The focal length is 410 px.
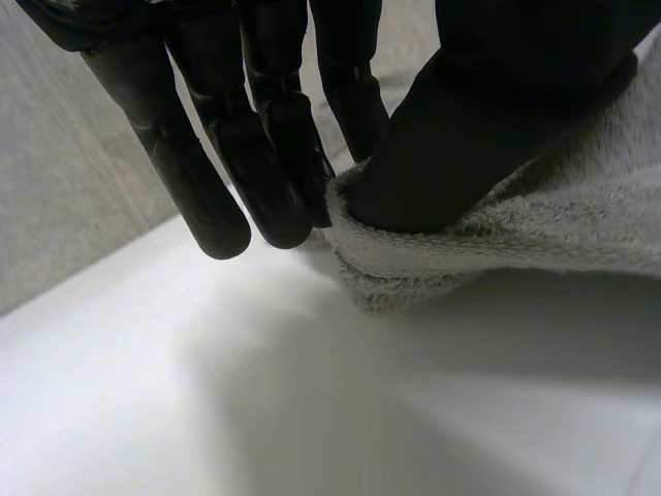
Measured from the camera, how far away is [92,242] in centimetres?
49.8

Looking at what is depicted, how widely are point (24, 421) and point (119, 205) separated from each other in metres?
0.360

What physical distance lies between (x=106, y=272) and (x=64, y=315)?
0.288 ft

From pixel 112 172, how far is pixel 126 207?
0.151 ft

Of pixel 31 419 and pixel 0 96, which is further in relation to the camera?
pixel 0 96

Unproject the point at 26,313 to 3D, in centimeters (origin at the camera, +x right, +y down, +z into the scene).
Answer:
(-31.7, 6.5, 41.8)

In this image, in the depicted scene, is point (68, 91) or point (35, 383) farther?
point (68, 91)

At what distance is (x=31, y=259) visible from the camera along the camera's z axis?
0.465 m

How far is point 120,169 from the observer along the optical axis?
1.659 ft

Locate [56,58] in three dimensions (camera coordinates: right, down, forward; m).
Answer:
(-0.312, -0.219, 0.455)

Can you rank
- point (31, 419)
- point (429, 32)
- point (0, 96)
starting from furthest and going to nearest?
1. point (429, 32)
2. point (0, 96)
3. point (31, 419)

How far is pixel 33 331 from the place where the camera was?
1.129ft

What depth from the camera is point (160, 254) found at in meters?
0.386

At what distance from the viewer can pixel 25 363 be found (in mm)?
279

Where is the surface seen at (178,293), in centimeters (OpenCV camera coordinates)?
(-10.1, 2.8, 26.8)

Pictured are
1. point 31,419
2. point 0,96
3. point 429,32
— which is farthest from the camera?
point 429,32

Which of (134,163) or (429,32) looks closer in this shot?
(134,163)

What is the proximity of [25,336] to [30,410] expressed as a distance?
6.68 inches

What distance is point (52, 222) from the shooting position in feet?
1.547

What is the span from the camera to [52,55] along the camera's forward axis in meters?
0.452

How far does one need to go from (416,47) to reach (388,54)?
74 millimetres

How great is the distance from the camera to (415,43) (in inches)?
29.94

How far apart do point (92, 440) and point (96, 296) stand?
224mm
